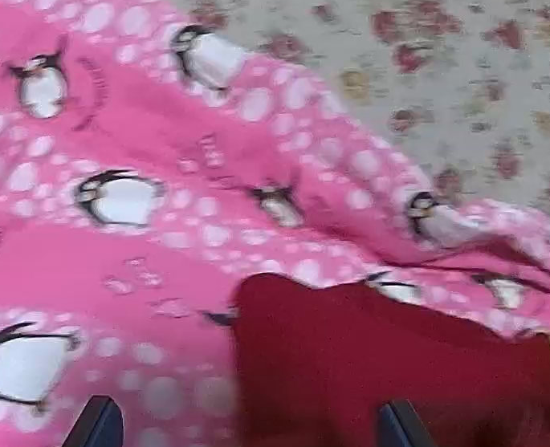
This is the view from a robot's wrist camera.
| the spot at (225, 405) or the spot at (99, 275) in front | the spot at (225, 405) |
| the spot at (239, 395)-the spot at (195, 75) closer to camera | the spot at (239, 395) |
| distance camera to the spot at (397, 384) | 215 millimetres |
